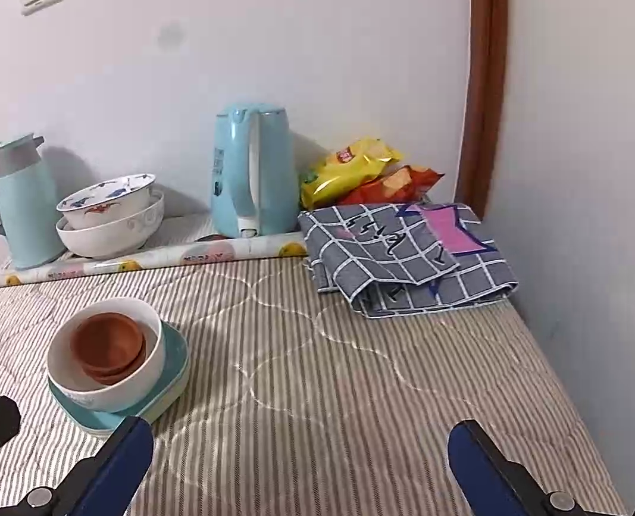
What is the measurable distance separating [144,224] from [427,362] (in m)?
0.444

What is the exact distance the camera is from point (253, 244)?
1.710ft

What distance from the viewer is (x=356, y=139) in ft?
2.210

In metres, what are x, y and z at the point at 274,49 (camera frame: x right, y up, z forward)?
(-0.069, 0.370, 0.567)

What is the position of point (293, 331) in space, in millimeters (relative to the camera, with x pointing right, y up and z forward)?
(-28, -83, 408)

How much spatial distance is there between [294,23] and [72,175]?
501 mm

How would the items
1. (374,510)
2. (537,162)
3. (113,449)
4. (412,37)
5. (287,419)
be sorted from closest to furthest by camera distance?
1. (113,449)
2. (374,510)
3. (287,419)
4. (537,162)
5. (412,37)

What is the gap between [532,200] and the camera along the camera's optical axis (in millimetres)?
553

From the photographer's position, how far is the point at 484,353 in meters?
0.380

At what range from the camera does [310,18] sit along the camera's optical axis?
0.545 meters

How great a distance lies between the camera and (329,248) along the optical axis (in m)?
0.452

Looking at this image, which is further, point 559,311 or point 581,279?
point 559,311

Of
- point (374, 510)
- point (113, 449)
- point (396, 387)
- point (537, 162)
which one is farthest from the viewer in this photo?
point (537, 162)

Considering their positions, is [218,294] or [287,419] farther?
[218,294]

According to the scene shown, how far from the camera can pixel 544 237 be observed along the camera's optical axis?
0.530m

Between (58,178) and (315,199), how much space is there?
1.695 feet

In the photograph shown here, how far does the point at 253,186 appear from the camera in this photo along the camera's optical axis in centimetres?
51.4

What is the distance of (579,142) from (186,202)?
68.8 centimetres

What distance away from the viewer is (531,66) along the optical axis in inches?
19.13

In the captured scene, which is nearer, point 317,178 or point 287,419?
point 287,419

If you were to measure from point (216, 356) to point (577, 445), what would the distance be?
401 millimetres

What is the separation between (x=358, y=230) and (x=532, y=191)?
0.330 meters

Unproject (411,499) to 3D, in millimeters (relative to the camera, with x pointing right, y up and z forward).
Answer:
(79, -189, 241)
